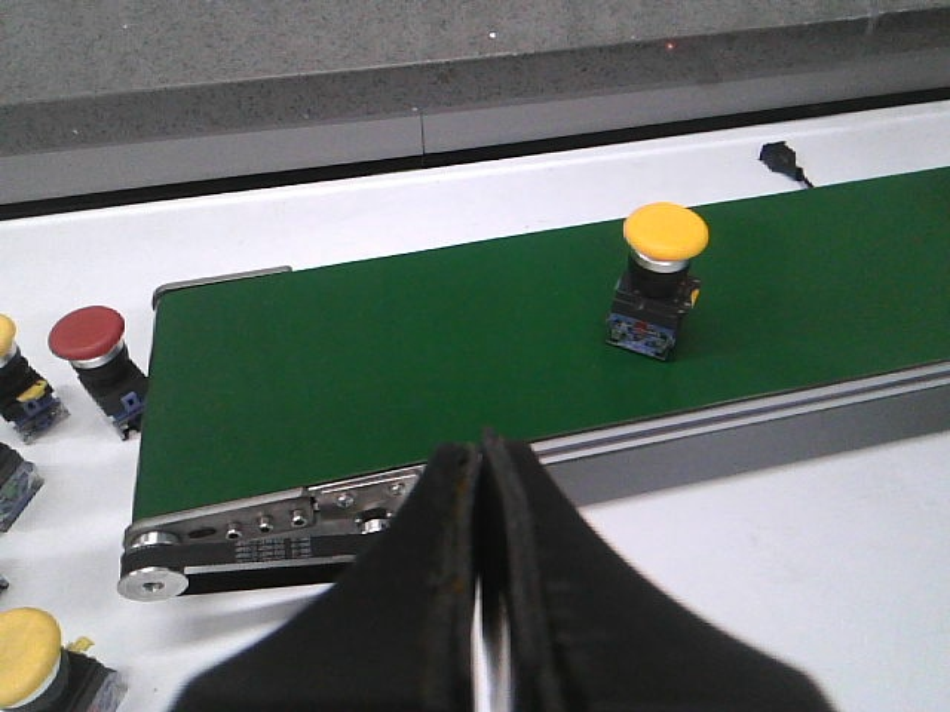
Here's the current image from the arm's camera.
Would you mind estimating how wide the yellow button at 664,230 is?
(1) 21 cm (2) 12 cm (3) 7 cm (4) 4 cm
(4) 4 cm
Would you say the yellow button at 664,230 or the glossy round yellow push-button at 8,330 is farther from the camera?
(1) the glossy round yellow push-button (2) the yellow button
(1) the glossy round yellow push-button
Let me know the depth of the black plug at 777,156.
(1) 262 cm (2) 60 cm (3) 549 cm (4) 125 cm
(2) 60 cm
